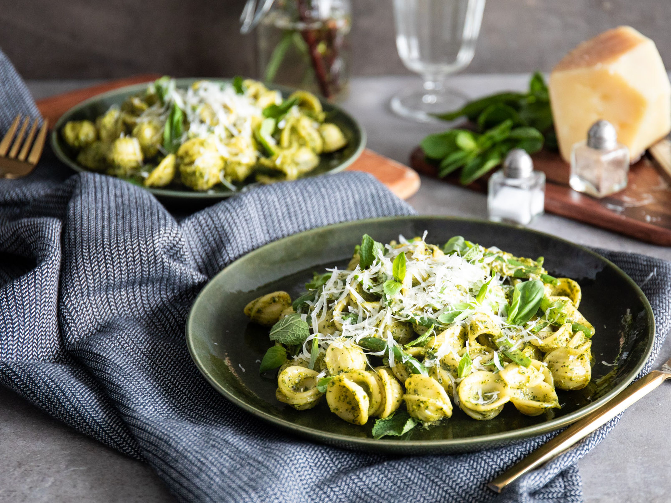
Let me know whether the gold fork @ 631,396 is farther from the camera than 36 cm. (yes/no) Yes.
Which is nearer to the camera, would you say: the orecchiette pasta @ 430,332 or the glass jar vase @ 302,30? orecchiette pasta
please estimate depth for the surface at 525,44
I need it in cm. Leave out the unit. 124.2
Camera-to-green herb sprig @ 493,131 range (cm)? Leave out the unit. 98.1
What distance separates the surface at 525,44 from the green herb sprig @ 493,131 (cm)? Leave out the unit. 28.4
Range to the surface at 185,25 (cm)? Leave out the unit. 118.6
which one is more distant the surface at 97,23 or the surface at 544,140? surface at 97,23
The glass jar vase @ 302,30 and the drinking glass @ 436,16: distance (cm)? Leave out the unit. 11.7
